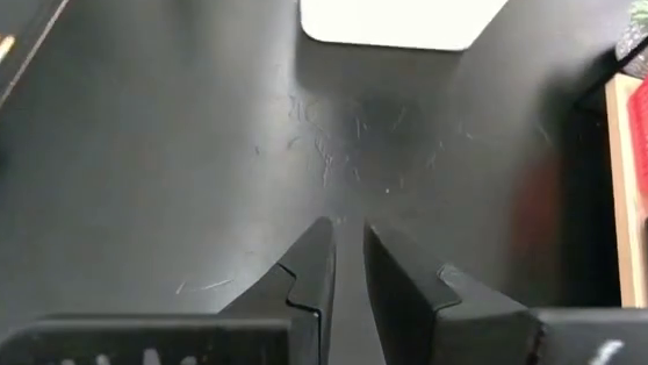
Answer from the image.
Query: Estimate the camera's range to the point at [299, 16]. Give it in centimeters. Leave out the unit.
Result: 38.5
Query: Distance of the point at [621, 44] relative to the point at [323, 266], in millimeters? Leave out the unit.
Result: 460
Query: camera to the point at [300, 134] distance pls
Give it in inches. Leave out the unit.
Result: 12.8
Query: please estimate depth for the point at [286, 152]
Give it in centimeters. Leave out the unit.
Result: 31.6
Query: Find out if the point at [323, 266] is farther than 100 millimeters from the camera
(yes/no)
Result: No.
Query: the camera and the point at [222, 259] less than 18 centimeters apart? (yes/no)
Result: No.
